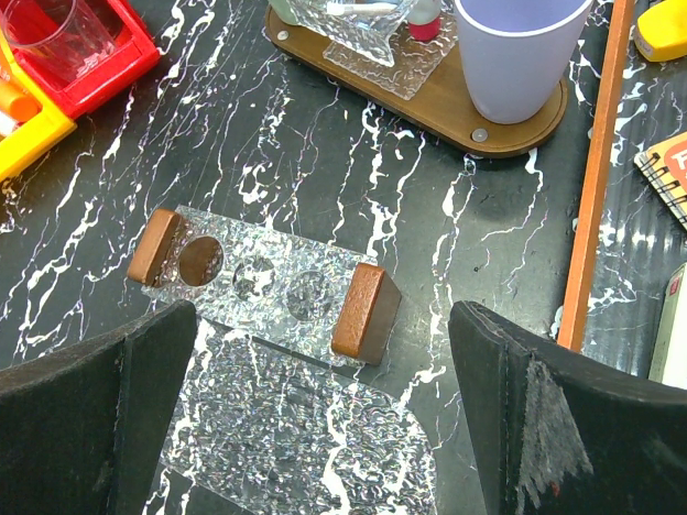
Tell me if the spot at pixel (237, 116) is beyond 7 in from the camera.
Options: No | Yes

Yes

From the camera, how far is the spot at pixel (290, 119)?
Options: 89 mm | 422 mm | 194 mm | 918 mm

422 mm

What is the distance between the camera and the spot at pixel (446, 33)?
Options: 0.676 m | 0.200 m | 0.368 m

0.368 m

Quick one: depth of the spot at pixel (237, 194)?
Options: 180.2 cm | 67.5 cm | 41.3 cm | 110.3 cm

41.3 cm

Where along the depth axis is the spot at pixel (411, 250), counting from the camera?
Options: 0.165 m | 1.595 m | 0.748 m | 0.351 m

0.351 m

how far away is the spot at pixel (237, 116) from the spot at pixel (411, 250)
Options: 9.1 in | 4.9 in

9.1 in

